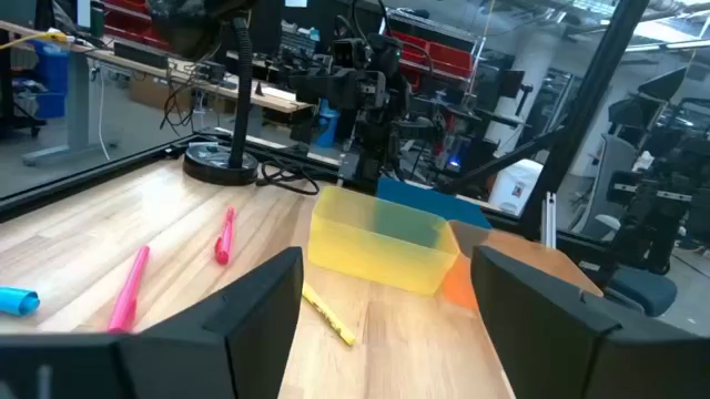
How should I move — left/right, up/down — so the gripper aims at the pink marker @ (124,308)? Left: 20.3 centimeters, down: 12.7 centimeters.
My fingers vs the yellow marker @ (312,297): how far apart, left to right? Left: 5.9 centimeters.
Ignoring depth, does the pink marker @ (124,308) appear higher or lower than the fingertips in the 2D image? Lower.
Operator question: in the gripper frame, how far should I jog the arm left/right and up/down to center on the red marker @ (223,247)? Left: 16.5 centimeters, down: 13.3 centimeters.
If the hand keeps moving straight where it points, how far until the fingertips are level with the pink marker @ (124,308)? Approximately 14.9 centimeters.
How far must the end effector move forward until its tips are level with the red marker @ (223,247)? Approximately 27.1 centimeters.
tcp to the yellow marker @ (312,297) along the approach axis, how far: Approximately 22.3 centimeters.
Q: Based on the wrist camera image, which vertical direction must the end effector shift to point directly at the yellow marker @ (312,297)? Down.
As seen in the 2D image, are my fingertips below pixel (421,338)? No.
